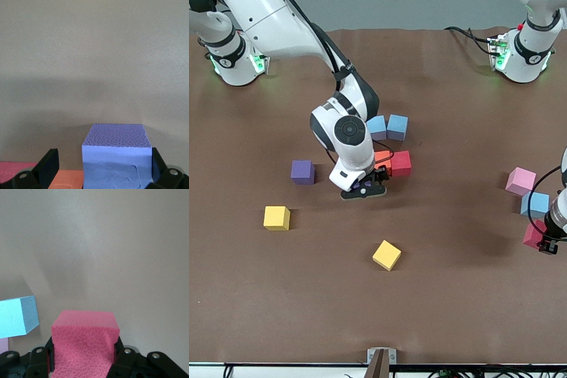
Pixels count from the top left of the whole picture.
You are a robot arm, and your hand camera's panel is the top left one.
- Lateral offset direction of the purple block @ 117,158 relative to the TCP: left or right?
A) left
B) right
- B
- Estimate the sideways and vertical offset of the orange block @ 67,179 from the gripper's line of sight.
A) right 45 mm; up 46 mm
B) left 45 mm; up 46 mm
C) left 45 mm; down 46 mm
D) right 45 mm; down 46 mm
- C
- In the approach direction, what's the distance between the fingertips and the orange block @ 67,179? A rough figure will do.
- 16 mm
